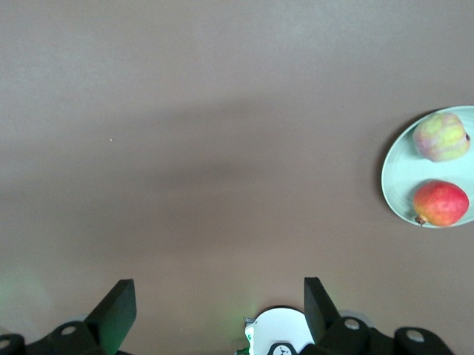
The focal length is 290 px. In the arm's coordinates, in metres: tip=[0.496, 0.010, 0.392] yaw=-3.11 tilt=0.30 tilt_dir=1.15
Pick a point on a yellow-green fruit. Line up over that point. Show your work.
Yellow-green fruit: at (441, 140)
Where the gripper would land: (259, 131)
Offset right in the picture ≈ 0.282 m
Offset up in the picture ≈ 0.007 m, after correcting for the viewing angle (in raw pixels, the point is below the landing spot)
Picture right, in the arm's axes = (cos(yaw), sin(yaw)) = (cos(-3.11), sin(-3.11)) = (-1.000, -0.032)
Picture up, in the arm's axes = (-sin(yaw), cos(yaw)) = (0.032, -1.000)
Move = offset right · picture right + offset up · picture up = 0.282 · (-1.000, -0.032) + 0.007 · (0.032, -1.000) = (-0.282, -0.016) m
Target = tip + move = (0.496, 0.010) + (-0.282, -0.016) = (0.214, -0.006) m
Length of the move = √((-0.282)² + (-0.016)²) = 0.282 m
Lined up before moving (within 0.02 m)? 0.282 ≥ 0.02, so no
